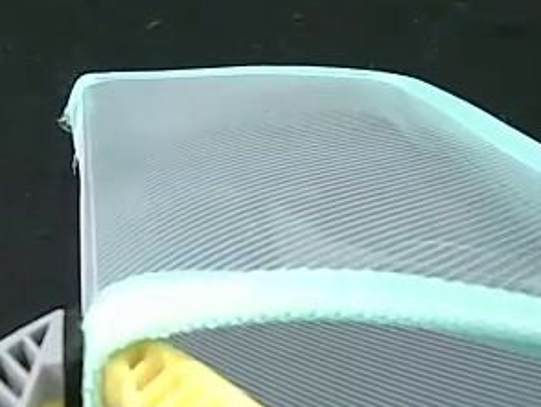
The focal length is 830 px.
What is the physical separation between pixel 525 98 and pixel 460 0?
0.056 metres

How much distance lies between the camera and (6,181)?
0.949 ft

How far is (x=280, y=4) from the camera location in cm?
35.3

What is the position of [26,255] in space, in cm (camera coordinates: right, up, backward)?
(-8.0, -1.7, -26.9)

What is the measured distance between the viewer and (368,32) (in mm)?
344

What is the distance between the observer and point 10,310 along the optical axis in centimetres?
25.5

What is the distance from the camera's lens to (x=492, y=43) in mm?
343

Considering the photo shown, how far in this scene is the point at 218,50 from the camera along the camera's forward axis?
13.23 inches

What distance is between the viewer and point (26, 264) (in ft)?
0.875

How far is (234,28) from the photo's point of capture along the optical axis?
34.4cm

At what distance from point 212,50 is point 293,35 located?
33 mm

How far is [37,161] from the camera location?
29.6 centimetres

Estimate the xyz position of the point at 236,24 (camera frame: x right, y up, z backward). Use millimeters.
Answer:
(-14, 73, -345)

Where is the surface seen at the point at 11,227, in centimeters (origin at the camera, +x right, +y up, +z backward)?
(-8.8, -0.8, -27.6)
